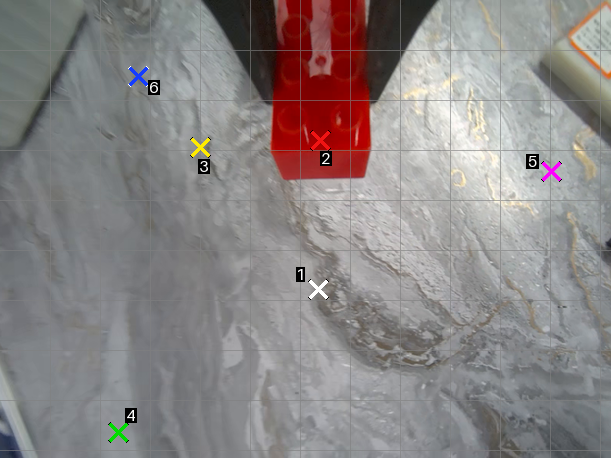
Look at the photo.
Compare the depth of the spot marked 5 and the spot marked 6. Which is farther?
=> spot marked 6
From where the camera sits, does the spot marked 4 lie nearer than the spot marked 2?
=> No
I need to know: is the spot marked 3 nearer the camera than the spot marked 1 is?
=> No
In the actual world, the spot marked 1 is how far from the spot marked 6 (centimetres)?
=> 26.6
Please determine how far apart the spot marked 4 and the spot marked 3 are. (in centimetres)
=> 25.9
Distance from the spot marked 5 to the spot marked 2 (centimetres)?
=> 20.9
